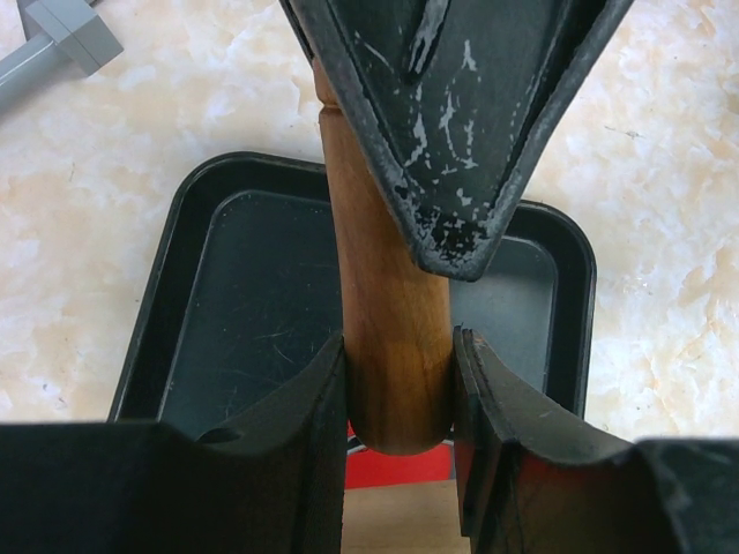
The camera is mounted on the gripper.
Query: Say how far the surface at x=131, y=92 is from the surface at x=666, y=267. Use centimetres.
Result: Looks like 35.7 centimetres.
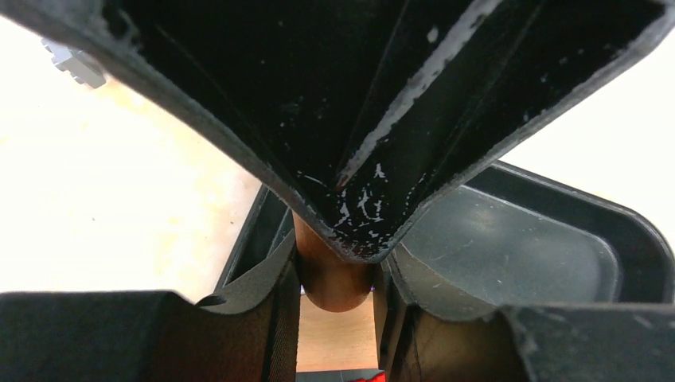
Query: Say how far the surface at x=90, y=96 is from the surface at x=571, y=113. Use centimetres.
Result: Looks like 34.0 centimetres.
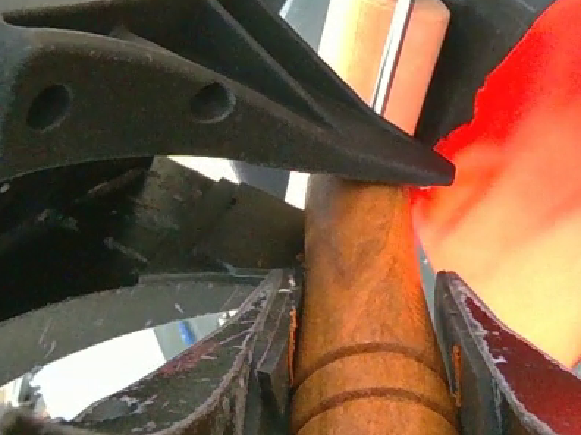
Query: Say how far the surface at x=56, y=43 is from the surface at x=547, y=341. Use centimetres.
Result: Looks like 18.8 centimetres.
